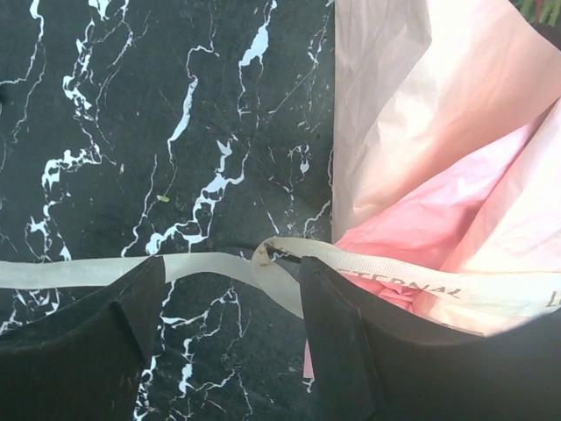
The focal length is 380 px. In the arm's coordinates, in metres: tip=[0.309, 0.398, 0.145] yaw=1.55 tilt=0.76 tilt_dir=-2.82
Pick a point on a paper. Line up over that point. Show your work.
Paper: at (460, 132)
Going straight down, the gripper lands at: (285, 212)
Offset right in the picture ≈ 0.092 m
Offset up in the picture ≈ 0.052 m
Picture right, in the arm's axes = (cos(yaw), sin(yaw)) = (cos(1.55), sin(1.55)) = (0.021, 1.000)
Picture up, in the arm's axes = (-sin(yaw), cos(yaw)) = (-1.000, 0.021)
Move = offset right · picture right + offset up · picture up = 0.092 · (0.021, 1.000) + 0.052 · (-1.000, 0.021) = (-0.050, 0.093) m
New position = tip + move = (0.309, 0.398) + (-0.050, 0.093) = (0.259, 0.491) m
Length of the move = √((-0.050)² + 0.093²) = 0.106 m
Already lined up (within 0.02 m)? 0.106 ≥ 0.02, so no
